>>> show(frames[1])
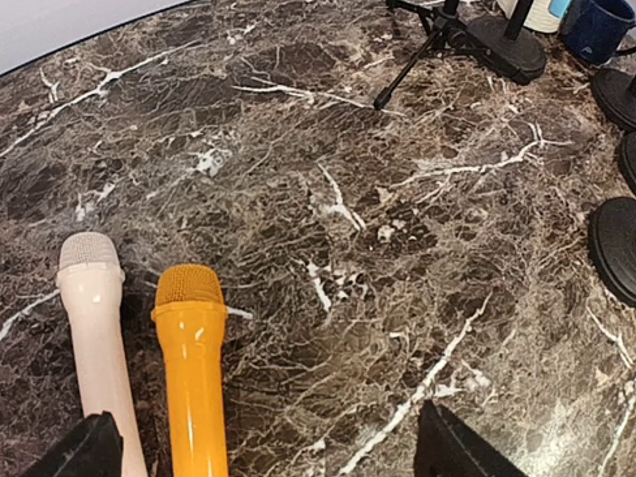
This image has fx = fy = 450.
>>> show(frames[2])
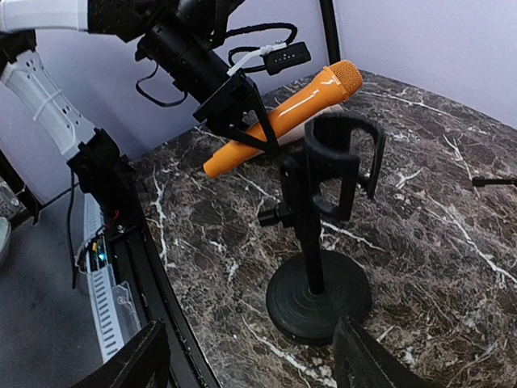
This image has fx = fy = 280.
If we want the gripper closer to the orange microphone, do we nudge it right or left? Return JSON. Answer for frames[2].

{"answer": "right"}

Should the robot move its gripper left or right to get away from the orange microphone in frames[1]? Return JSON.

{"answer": "right"}

